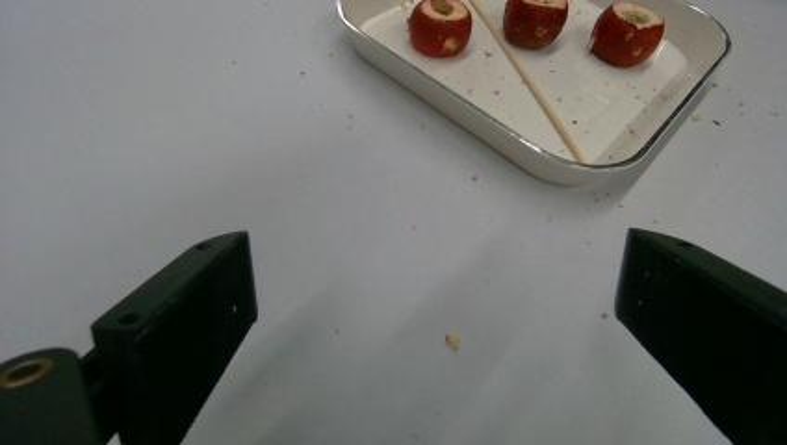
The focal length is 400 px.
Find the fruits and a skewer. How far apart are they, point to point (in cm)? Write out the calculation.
Fruits: pixel (440, 25), depth ≈ 17.7 cm
Skewer: pixel (531, 86), depth ≈ 18.5 cm
Offset across the image ≈ 4.9 cm
Depth offset = 18.5 − 17.7 = 0.8 cm
Distance = √(offset across the image² + depth offset²) = √(4.9² + 0.8²) = 5.0 cm
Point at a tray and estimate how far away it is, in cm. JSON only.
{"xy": [520, 143], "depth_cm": 14.4}
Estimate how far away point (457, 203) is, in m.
0.149
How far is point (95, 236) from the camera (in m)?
0.130
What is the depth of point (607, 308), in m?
0.130
